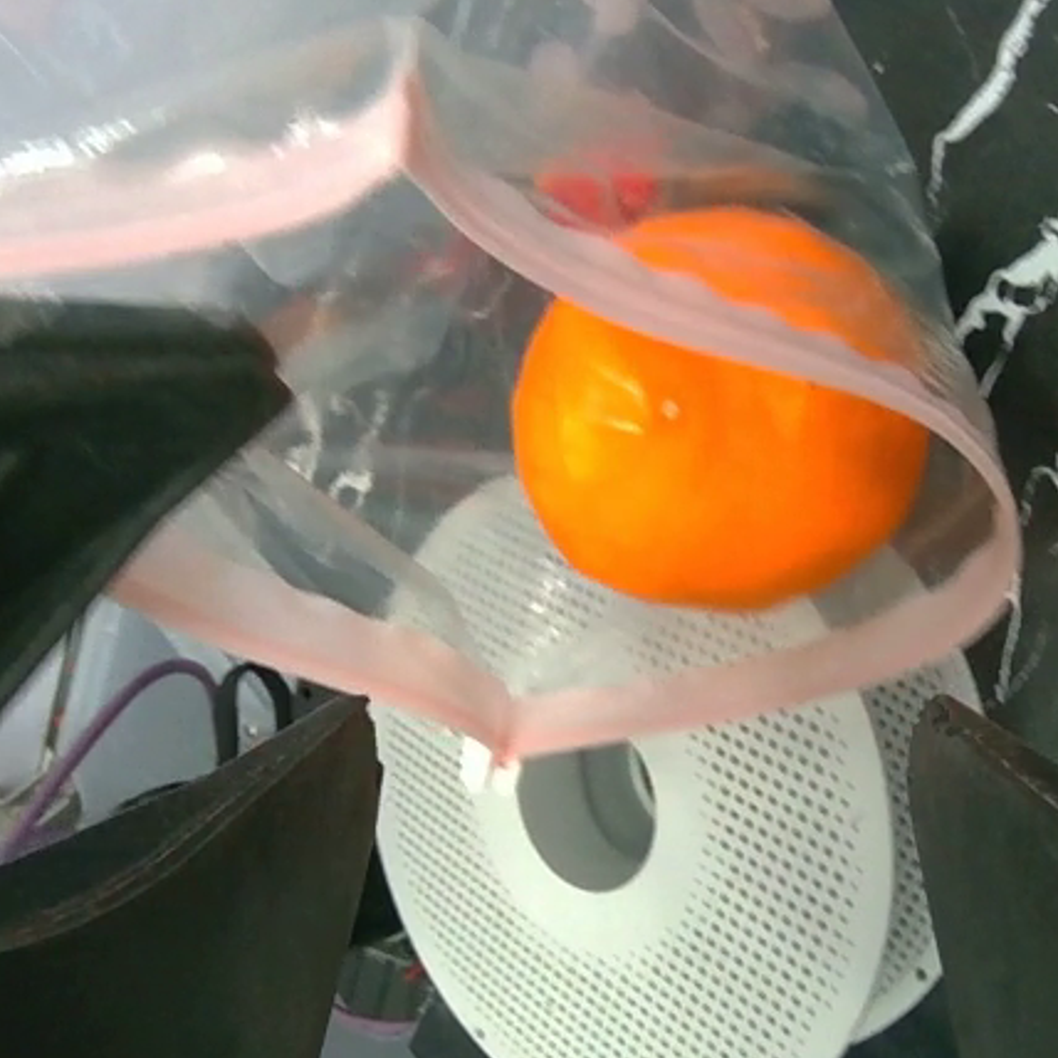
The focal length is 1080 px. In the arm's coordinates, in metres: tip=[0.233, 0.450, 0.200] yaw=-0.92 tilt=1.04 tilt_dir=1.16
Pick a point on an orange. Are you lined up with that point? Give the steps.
Orange: at (720, 480)
Spot straight below the gripper: (845, 679)
Error right in the image ~ -0.015 m
Error up in the image ~ 0.035 m
Image right, in the arm's axes = (cos(yaw), sin(yaw)) = (cos(-0.92), sin(-0.92)) = (0.606, -0.796)
Image up, in the arm's axes = (-sin(yaw), cos(yaw)) = (0.796, 0.606)
Move = error right * image right + error up * image up = -0.015 * (0.606, -0.796) + 0.035 * (0.796, 0.606) = (0.019, 0.033) m
New position = tip + move = (0.233, 0.450) + (0.019, 0.033) = (0.252, 0.483) m
Length of the move = sqrt(0.019**2 + 0.033**2) = 0.038 m
Lined up (within 0.02 m)? 0.038 >= 0.02, so no
